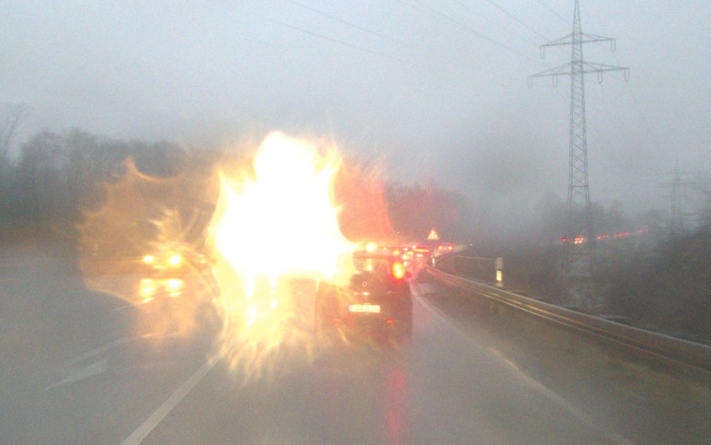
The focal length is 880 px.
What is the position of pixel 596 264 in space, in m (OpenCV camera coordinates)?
(6.45, 1.08, 23.62)

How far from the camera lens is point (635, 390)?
8961 mm

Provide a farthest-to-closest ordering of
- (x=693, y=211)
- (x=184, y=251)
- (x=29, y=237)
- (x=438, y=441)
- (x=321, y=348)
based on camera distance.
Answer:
(x=184, y=251) > (x=29, y=237) > (x=693, y=211) > (x=321, y=348) > (x=438, y=441)

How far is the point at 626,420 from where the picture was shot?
759 centimetres

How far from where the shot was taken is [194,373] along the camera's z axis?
994 cm

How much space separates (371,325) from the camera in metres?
13.6

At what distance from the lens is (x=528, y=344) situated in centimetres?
1323

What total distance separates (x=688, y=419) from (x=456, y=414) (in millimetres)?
2007

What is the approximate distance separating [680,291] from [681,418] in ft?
33.7

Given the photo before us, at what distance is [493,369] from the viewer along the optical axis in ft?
57.2

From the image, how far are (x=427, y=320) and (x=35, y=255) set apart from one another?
24.4 meters

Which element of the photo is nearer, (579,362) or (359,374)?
(579,362)

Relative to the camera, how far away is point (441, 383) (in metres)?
9.81

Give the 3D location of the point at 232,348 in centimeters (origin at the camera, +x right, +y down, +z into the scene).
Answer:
(-178, 172, 1261)

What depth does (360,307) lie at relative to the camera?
1363cm

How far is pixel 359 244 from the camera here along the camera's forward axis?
1375 cm

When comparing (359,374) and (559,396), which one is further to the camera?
(359,374)

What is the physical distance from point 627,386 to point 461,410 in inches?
81.0

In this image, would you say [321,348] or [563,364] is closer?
[563,364]

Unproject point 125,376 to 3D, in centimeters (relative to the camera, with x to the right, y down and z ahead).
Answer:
(-263, 167, 999)

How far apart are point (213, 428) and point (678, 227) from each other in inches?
597

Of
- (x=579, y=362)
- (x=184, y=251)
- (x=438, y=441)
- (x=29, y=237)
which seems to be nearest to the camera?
(x=438, y=441)

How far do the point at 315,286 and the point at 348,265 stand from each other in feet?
1.94
